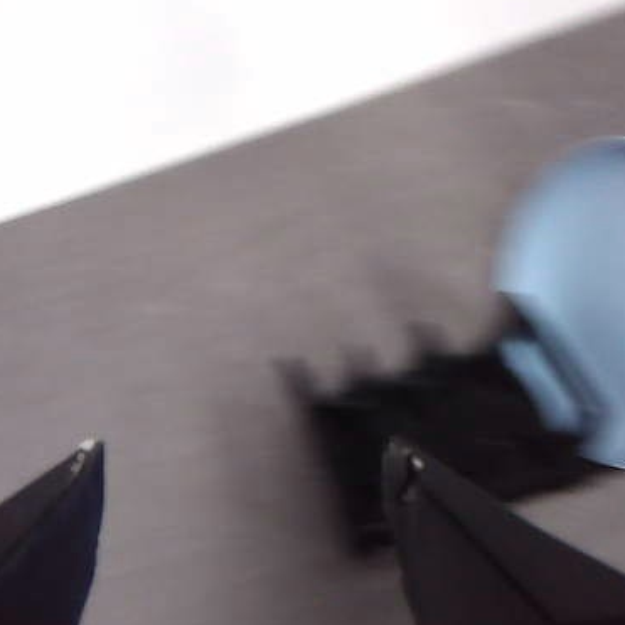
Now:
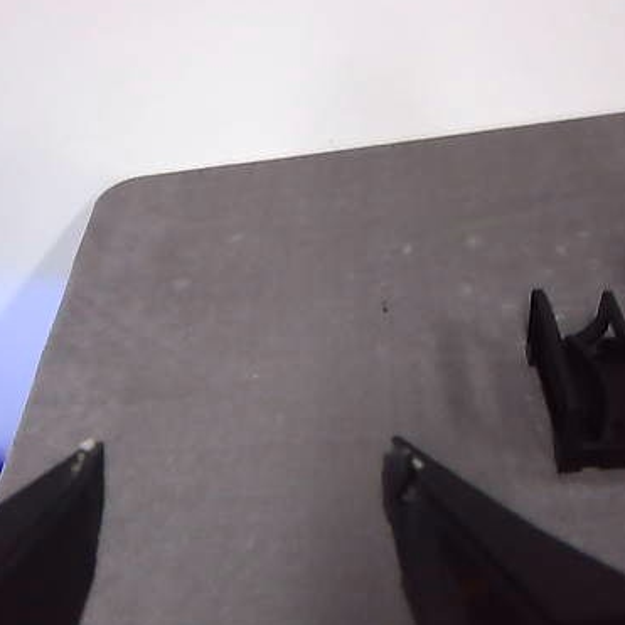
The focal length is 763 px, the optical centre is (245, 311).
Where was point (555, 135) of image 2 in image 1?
[293, 142]
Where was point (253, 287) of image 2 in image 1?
out of view
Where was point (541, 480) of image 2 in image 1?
[332, 572]
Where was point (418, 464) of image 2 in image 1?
on the gripper
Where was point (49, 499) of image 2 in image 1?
on the gripper
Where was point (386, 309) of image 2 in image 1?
[148, 390]
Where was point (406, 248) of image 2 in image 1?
[160, 309]
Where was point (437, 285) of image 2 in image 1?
[197, 348]
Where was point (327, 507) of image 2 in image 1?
out of view
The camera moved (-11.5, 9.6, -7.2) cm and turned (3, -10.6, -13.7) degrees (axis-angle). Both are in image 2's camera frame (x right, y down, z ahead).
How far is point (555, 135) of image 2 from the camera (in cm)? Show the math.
Match in image 1: (293, 142)
Lens distortion: small
Corrected for the turn = (293, 142) rotated by (-3, 10.6, 13.7) degrees = (471, 212)
Disparity in x = 471 - 555 = -84 px
Pixels from centre = 471 - 245 = 226 px
Depth = (focal length * move right - pixels from centre * move ahead) / disparity = (763 * (-11.5) - 226 * (-7.2)) / (-84) = (-8774.5 - (-1627.2)) / (-84) = -7147.3 / (-84) = 85.1 cm
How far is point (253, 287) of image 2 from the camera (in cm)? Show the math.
Match in image 1: out of view, so can't triangulate
Estimated depth ≈ 78.1 cm
